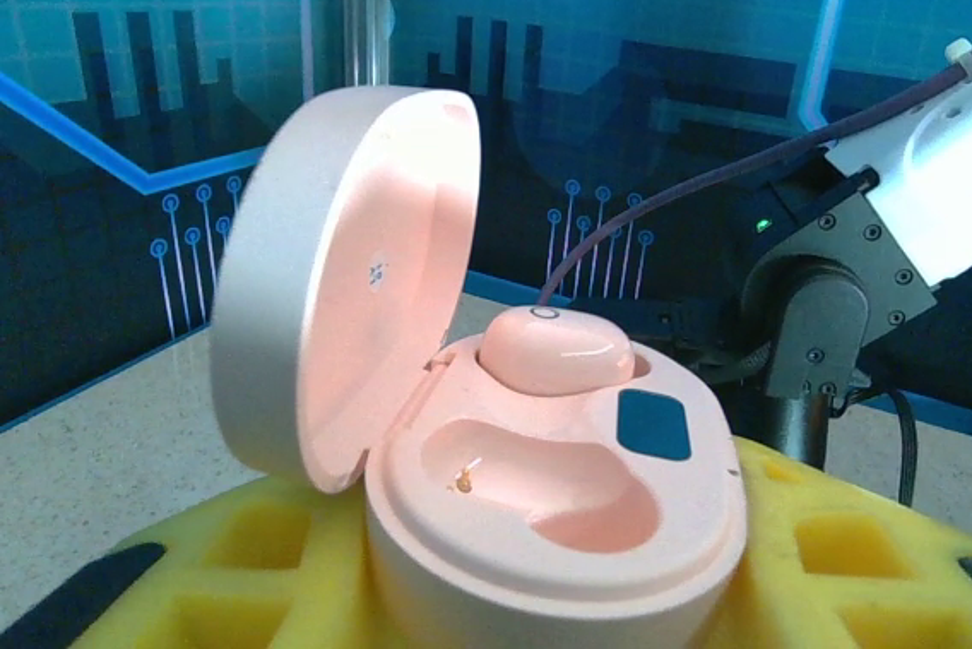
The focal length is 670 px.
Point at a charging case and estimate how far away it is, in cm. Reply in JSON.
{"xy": [568, 519], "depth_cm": 7.1}
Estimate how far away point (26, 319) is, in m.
0.523
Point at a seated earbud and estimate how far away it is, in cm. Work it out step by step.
Pixel: (541, 350)
Edges: (480, 351), (634, 351)
Span in the image = 634 - 480 = 154 px
Actual span ≈ 2.2 cm
Depth = focal length * actual span / span in the image = 670 * 2.2 / 154 = 9.6 cm
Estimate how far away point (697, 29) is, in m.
0.647
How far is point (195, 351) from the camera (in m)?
0.615
